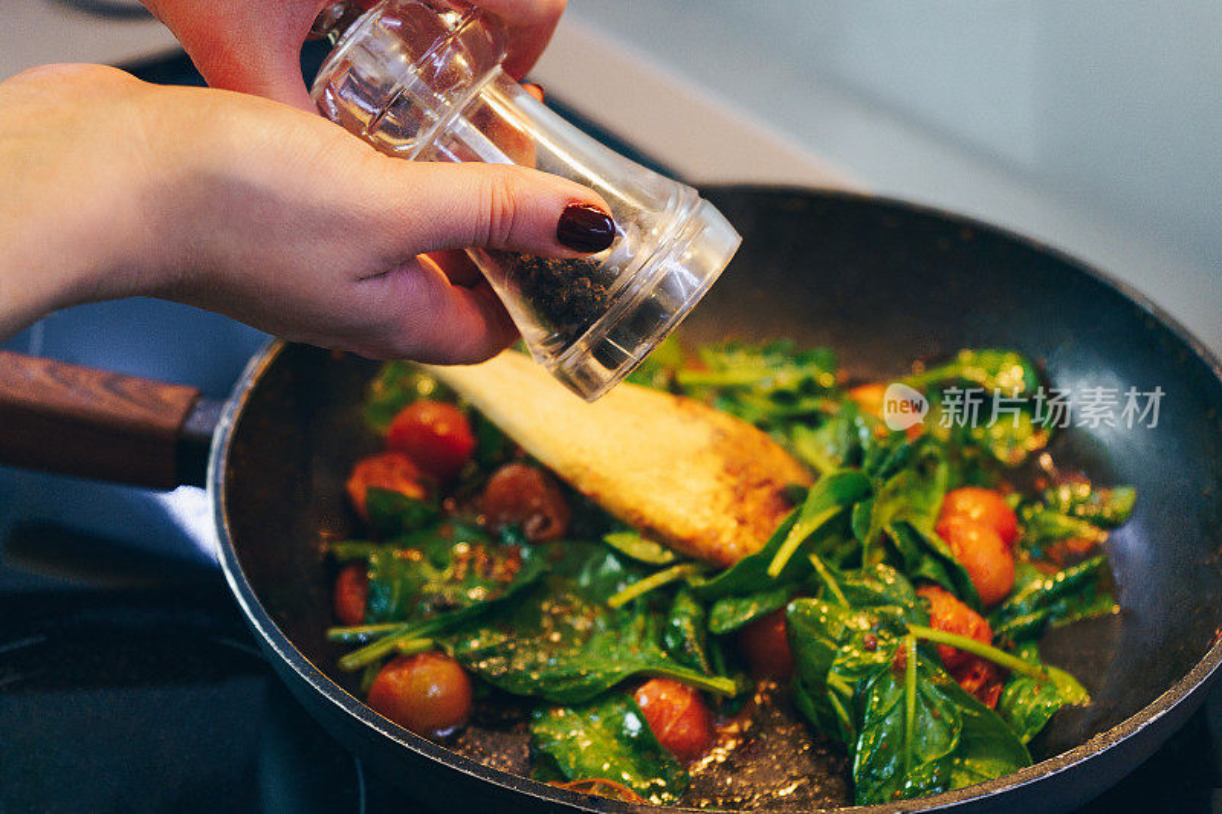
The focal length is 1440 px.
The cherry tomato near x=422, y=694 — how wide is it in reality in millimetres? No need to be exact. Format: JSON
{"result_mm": 26}

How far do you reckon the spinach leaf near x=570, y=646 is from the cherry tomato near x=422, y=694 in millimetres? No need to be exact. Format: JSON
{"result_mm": 43}

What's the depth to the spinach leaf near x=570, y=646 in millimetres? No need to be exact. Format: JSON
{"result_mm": 388}

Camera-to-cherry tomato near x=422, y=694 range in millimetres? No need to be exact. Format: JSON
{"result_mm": 369}

